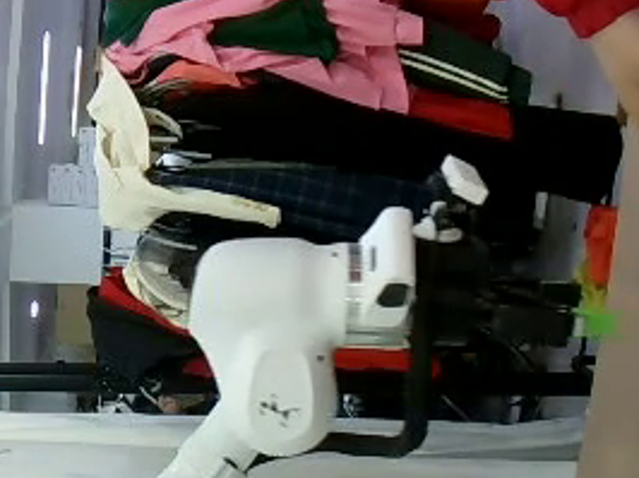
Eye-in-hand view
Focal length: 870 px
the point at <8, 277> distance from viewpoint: 203.5in
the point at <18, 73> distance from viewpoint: 206.0in
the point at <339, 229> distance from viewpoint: 73.4in
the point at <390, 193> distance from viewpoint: 73.3in
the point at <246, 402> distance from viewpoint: 27.0in
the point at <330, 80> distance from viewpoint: 68.1in
